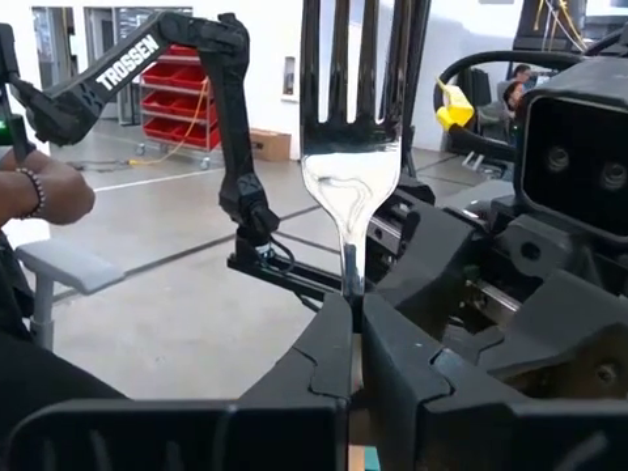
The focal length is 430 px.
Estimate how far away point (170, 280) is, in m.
2.413
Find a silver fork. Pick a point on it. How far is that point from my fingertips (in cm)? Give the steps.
Where the fingertips would meet: pixel (361, 310), depth ≈ 10.9 cm
Silver fork: pixel (351, 162), depth ≈ 10.9 cm
Forward = object depth - fingertip depth = 10.9 - 10.9 = 0.0 cm
Right of the fingertips ≈ -0.2 cm
Down from the fingertips ≈ -3.8 cm
Total distance = √(forward² + right² + down²) = √(0.0² + (-0.2)² + (-3.8)²) = 3.8 cm
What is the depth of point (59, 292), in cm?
217.5
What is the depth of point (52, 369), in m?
0.767
